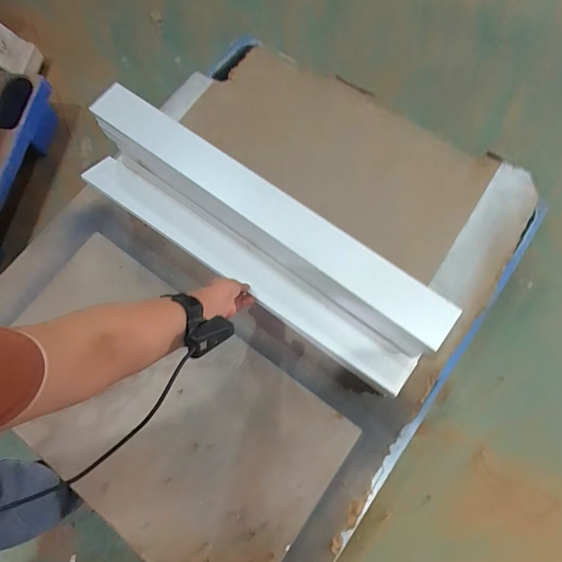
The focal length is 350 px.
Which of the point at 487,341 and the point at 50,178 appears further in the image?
the point at 50,178

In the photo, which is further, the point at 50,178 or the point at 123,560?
the point at 50,178

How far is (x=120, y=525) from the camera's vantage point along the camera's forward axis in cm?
70.4

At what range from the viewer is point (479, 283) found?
0.794 meters

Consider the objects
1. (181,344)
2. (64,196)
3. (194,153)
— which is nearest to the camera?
(181,344)

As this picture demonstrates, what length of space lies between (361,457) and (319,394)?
148mm

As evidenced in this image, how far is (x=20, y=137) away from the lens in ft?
3.351

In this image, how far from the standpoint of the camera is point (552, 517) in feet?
2.631

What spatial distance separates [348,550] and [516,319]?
70.2cm

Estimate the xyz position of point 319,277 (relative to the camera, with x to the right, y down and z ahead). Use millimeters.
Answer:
(77, -8, 695)

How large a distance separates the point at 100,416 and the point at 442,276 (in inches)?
32.26

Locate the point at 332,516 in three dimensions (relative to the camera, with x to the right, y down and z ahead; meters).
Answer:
(0.101, 0.464, 0.691)

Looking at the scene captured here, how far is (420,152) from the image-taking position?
0.973 meters

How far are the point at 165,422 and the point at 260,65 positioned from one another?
97.1 centimetres

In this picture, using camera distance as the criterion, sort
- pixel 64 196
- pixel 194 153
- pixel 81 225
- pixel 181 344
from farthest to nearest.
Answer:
pixel 64 196 → pixel 81 225 → pixel 194 153 → pixel 181 344

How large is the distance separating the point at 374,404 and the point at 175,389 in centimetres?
43.2

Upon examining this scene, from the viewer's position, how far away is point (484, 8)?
3.839 ft

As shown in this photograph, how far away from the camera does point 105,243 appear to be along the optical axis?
857 millimetres

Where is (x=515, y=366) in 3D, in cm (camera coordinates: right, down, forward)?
(59.9, 21.7, 89.5)

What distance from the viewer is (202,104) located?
3.376 ft

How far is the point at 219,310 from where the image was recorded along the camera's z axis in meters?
0.535

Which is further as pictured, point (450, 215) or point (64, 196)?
point (64, 196)

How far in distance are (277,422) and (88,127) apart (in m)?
1.075
